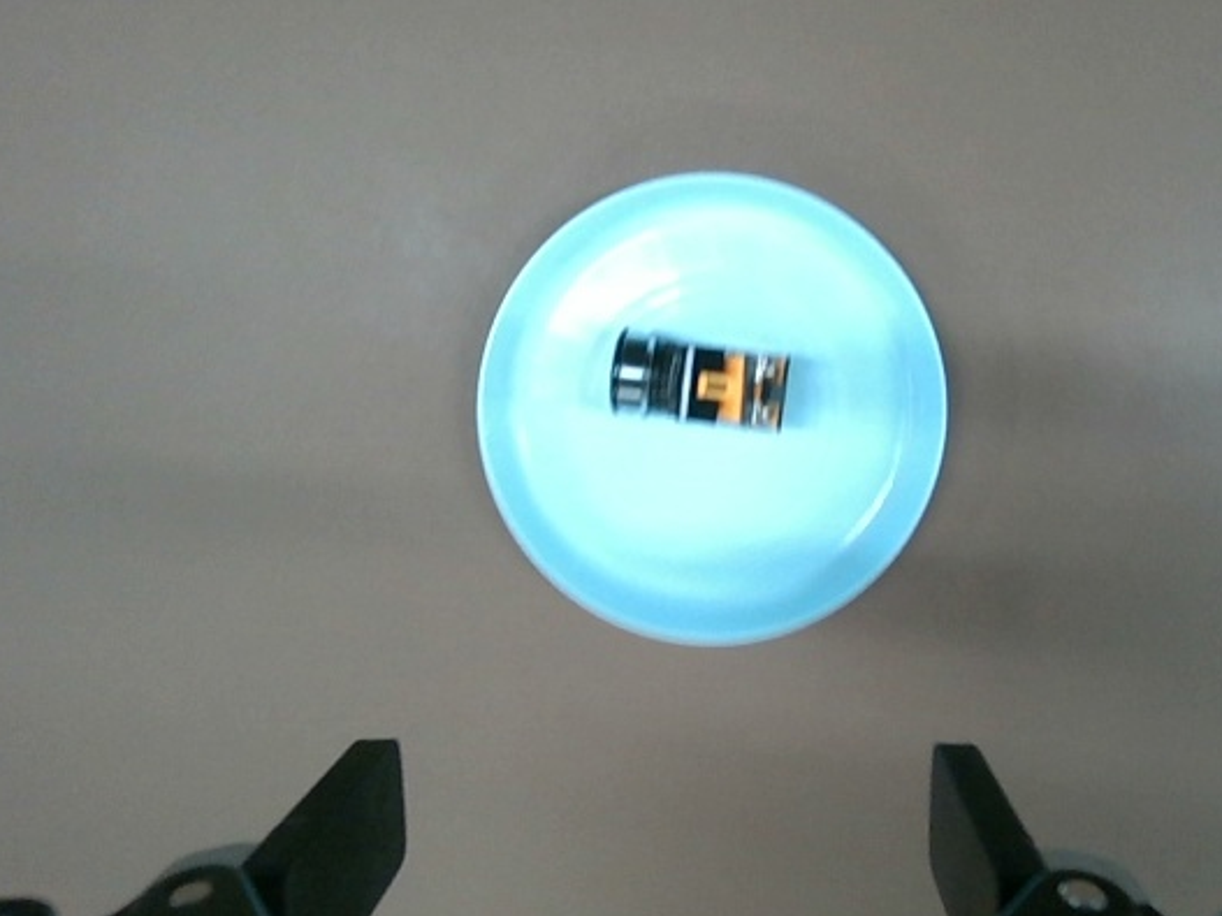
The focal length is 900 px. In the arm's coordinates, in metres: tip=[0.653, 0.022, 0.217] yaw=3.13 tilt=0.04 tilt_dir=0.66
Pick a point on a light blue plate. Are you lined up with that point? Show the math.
Light blue plate: pixel (699, 534)
Going straight down, the gripper lands at: (714, 545)
Offset right in the picture ≈ -0.006 m
Offset up in the picture ≈ 0.005 m
Picture right, in the arm's axes = (cos(yaw), sin(yaw)) = (cos(3.13), sin(3.13)) = (-1.000, 0.012)
Picture up, in the arm's axes = (-sin(yaw), cos(yaw)) = (-0.012, -1.000)
Move = offset right × picture right + offset up × picture up = -0.006 × (-1.000, 0.012) + 0.005 × (-0.012, -1.000) = (0.006, -0.005) m
New position = tip + move = (0.653, 0.022) + (0.006, -0.005) = (0.659, 0.017) m
Distance to move = √(0.006² + (-0.005)²) = 0.008 m
Lined up (within 0.02 m)? 0.008 < 0.02, so yes
